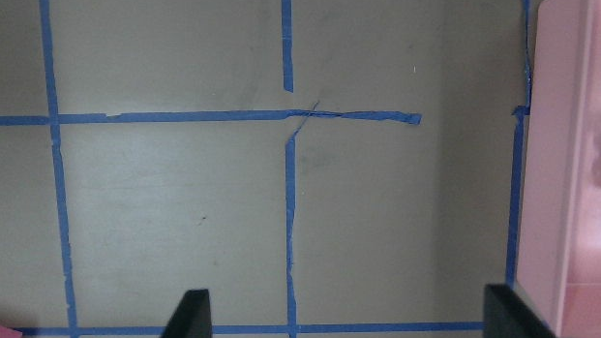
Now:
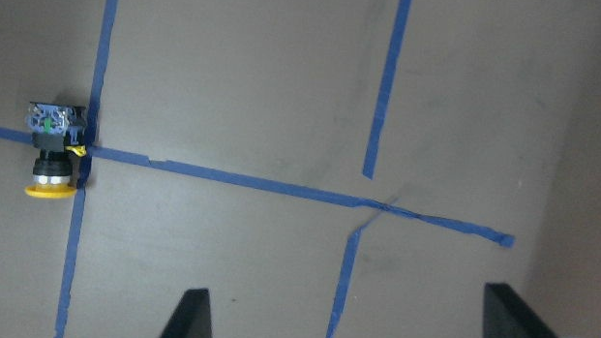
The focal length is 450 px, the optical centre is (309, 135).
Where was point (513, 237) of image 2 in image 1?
[419, 115]
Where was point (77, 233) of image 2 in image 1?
[63, 191]
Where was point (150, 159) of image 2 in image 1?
[107, 115]
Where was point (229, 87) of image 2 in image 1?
[158, 41]
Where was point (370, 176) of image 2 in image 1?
[291, 90]
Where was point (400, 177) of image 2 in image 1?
[316, 85]
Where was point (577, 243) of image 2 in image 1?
[473, 108]
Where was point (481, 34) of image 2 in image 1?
out of view
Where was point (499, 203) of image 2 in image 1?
[402, 89]
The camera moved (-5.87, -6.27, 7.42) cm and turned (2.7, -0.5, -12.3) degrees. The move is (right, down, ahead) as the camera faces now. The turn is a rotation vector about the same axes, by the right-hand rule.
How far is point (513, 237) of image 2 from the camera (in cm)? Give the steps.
Match in image 1: (419, 115)
Lens distortion: small
With the camera's turn undone = (419, 115) rotated by (-2.7, 0.5, 12.3) degrees = (423, 160)
Shift in x = 423 − 513 = -90 px
Pixels from centre = 423 − 309 = 114 px
Depth = (focal length × move right − pixels from centre × move ahead) ÷ shift = (450 × (-5.87) − 114 × 7.42) ÷ (-90) = (-2641.5 − 845.88) ÷ (-90) = -3487.38 ÷ (-90) = 38.7 cm
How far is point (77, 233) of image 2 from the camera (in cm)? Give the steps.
Match in image 1: (63, 191)
Lens distortion: small
With the camera's turn undone = (63, 191) rotated by (-2.7, 0.5, 12.3) degrees = (59, 159)
Shift in y = 159 − 233 = -74 px
Pixels from centre = 159 − 135 = 24 px
Depth = (focal length × move down − pixels from centre × move ahead) ÷ shift = (450 × (-6.27) − 24 × 7.42) ÷ (-74) = (-2821.5 − 178.08) ÷ (-74) = -2999.58 ÷ (-74) = 40.5 cm
